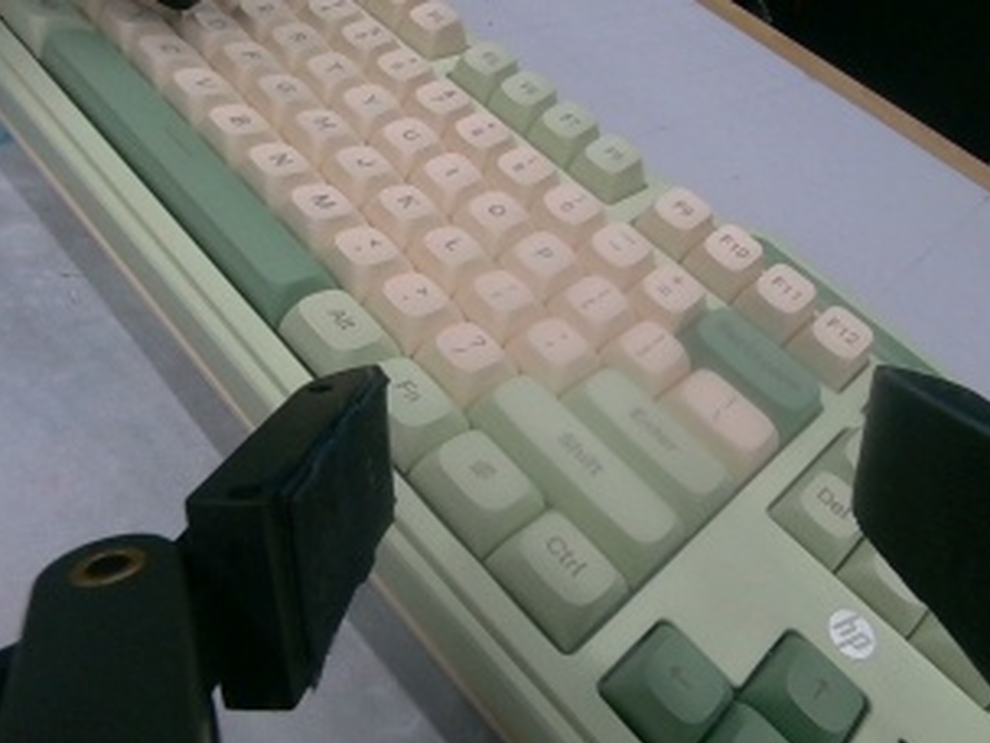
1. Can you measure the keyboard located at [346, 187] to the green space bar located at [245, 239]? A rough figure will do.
approx. 34 mm
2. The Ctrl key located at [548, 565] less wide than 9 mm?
no
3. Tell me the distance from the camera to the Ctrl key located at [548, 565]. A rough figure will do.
approx. 130 mm
